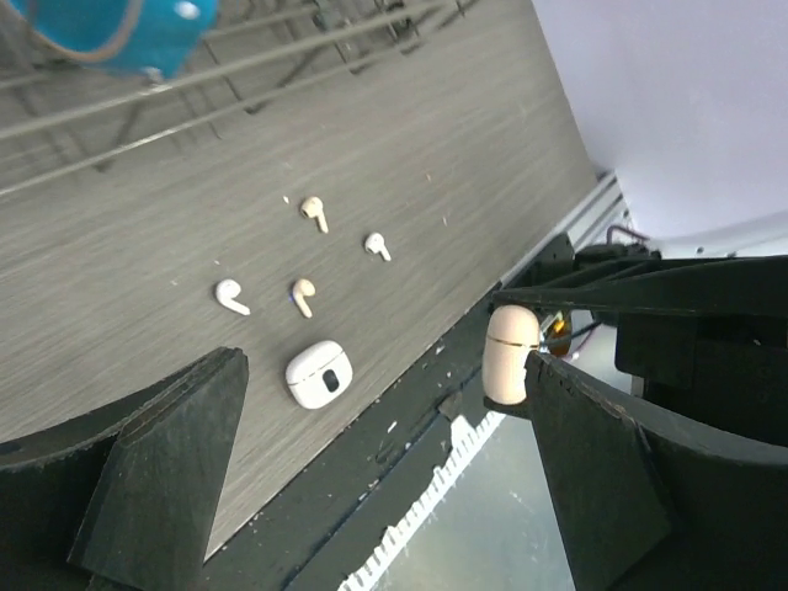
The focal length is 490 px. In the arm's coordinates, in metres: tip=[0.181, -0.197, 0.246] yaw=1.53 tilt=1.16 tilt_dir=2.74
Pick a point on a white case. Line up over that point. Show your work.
White case: at (318, 372)
Spot straight below the gripper: (172, 366)
Gap right in the picture ≈ 0.100 m
Gap up in the picture ≈ -0.004 m
Picture right, in the arm's axes = (cos(yaw), sin(yaw)) = (cos(1.53), sin(1.53)) = (0.041, 0.999)
Picture up, in the arm's axes = (-sin(yaw), cos(yaw)) = (-0.999, 0.041)
Move = gap right × picture right + gap up × picture up = 0.100 × (0.041, 0.999) + (-0.004) × (-0.999, 0.041) = (0.008, 0.100) m
Target = tip + move = (0.181, -0.197) + (0.008, 0.100) = (0.189, -0.097) m
Length of the move = √(0.008² + 0.100²) = 0.100 m
Lined up already (within 0.02 m)? 0.100 ≥ 0.02, so no
